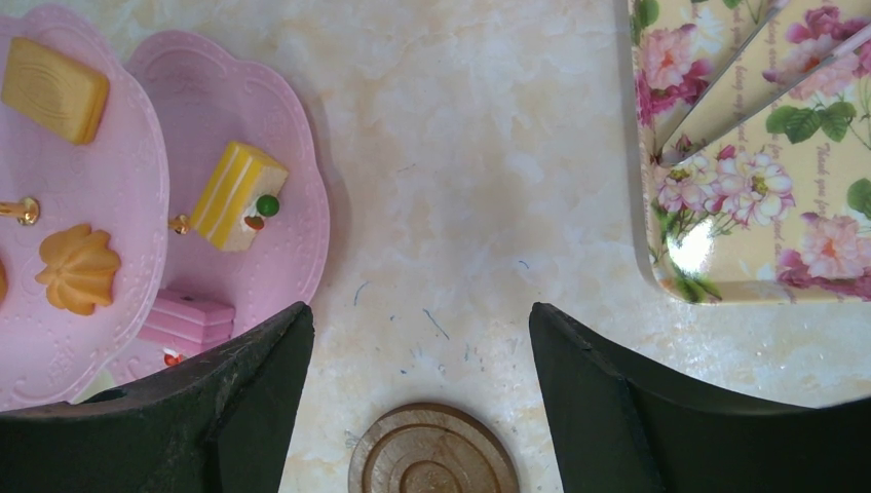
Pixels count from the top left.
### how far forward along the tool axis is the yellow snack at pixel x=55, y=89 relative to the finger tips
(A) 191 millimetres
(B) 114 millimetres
B

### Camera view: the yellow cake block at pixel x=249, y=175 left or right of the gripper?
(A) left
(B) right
A

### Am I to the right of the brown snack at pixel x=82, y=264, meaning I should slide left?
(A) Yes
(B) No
A

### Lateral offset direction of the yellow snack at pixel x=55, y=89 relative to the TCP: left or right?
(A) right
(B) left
B

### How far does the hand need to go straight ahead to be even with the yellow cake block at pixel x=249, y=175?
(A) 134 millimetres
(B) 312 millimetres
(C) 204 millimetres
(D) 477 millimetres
A

